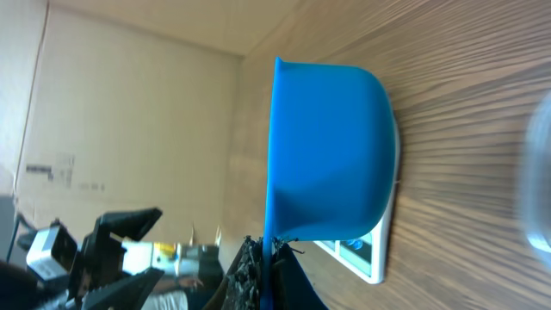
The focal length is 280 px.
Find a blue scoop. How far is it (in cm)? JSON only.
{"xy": [331, 142], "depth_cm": 10.1}
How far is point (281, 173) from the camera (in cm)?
9.8
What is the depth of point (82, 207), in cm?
101.8
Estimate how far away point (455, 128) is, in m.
0.260
